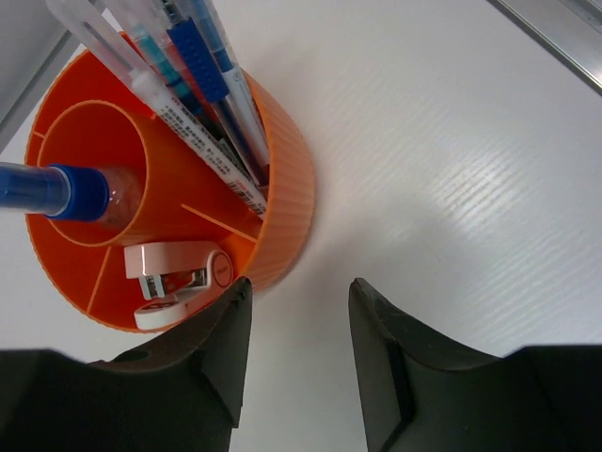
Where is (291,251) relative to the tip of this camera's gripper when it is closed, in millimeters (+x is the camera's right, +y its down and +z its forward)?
(-6, -10, 64)

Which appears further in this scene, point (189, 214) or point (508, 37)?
point (508, 37)

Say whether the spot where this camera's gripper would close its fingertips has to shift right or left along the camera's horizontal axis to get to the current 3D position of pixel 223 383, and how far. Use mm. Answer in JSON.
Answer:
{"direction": "left", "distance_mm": 18}

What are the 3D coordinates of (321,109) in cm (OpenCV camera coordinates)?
(1.0, -7.9, 24.7)

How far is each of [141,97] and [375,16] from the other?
6.50 inches

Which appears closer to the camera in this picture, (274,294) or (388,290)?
(388,290)

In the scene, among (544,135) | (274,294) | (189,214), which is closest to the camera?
(189,214)

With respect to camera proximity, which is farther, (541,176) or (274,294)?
(274,294)

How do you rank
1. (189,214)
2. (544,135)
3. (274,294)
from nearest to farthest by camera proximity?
(189,214) < (544,135) < (274,294)

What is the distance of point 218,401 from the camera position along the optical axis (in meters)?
0.085

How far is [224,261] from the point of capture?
0.736ft

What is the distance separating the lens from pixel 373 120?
236 millimetres

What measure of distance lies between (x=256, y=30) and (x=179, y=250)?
17.0 centimetres

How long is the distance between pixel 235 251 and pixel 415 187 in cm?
12.1

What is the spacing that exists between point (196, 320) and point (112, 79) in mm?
169

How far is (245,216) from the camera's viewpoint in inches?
8.50

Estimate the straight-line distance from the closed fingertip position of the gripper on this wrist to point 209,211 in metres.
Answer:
0.073

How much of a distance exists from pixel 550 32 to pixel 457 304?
0.166m

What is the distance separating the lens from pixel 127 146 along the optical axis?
186 mm

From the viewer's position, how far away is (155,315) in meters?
0.175

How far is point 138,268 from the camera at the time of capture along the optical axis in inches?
6.94

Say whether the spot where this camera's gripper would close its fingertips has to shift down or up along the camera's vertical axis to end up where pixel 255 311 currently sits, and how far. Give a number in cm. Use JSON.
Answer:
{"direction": "down", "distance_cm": 3.5}

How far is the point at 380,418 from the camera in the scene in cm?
8.7

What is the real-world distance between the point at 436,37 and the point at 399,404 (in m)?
0.225

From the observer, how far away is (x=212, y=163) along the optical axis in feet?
0.575

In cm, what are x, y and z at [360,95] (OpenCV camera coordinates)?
(3.6, -8.6, 23.9)

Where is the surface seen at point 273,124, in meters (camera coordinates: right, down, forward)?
(-0.015, -0.047, 0.167)
